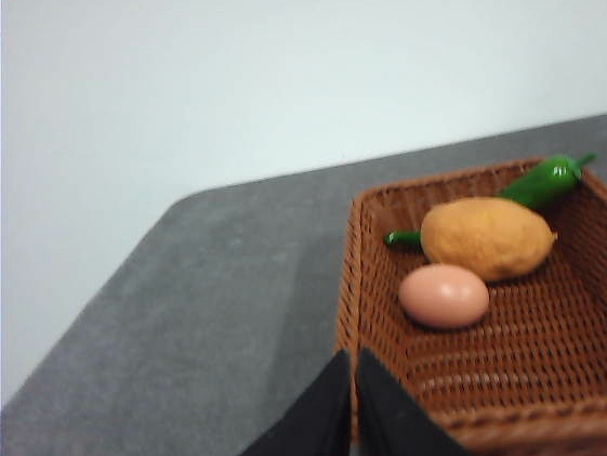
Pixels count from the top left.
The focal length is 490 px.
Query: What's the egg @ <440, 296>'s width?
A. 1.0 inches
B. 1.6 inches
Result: B
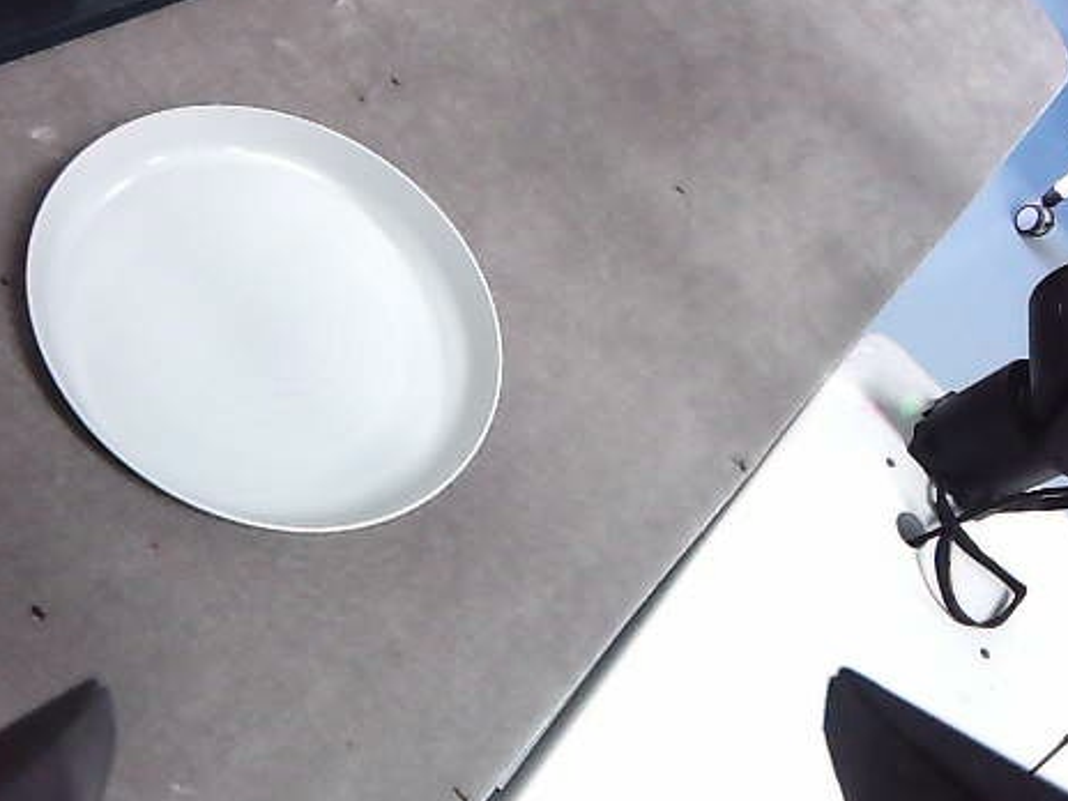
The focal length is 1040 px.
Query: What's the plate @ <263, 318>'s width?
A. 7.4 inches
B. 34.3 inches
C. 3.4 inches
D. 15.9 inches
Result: A
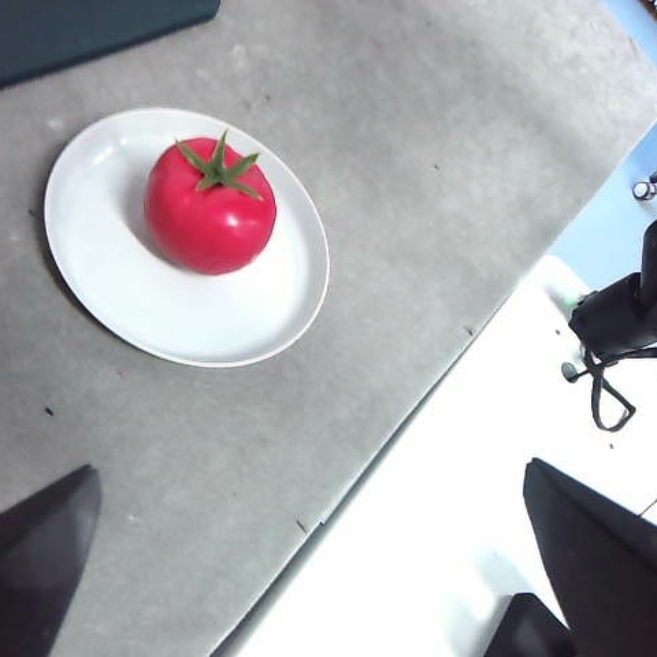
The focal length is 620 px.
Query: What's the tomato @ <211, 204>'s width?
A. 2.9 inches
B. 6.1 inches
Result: A
